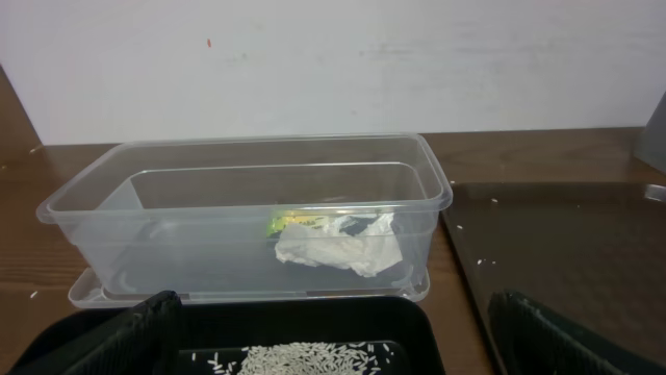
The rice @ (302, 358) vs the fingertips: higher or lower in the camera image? Lower
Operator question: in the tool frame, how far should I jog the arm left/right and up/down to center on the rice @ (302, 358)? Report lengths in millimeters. 25 millimeters left; 154 millimeters down
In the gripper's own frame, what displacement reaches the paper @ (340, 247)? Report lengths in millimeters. 4 millimeters right; 92 millimeters down; 155 millimeters forward
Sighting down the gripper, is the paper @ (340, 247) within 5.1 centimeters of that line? No
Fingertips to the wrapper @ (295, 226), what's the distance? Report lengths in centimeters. 16.3 centimeters
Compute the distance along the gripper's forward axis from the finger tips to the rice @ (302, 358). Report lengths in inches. 3.9 inches
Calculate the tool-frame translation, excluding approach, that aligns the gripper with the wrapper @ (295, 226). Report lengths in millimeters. 31 millimeters left; 67 millimeters down
